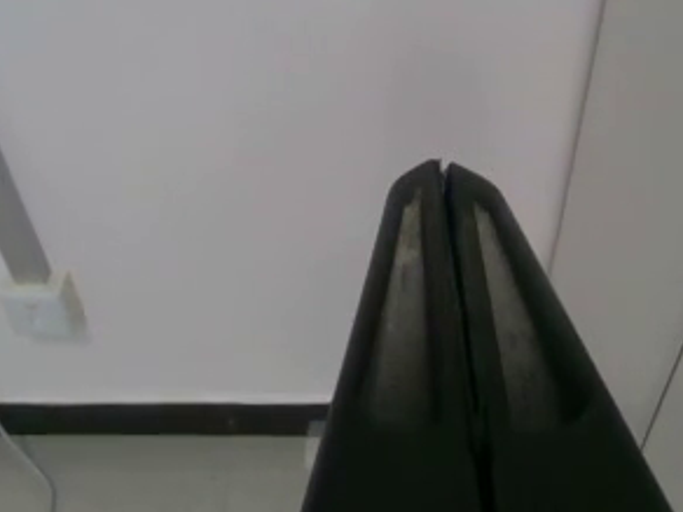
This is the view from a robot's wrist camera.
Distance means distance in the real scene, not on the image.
A straight line from the spot at pixel column 106, row 29 to the spot at pixel column 274, row 326 would be 366 mm long.
The distance separating the spot at pixel column 326, row 26 and the spot at pixel column 40, row 372 is roughly 561 mm.
The distance of the spot at pixel column 3, row 57 from the spot at pixel column 78, row 104 is about 65 mm.
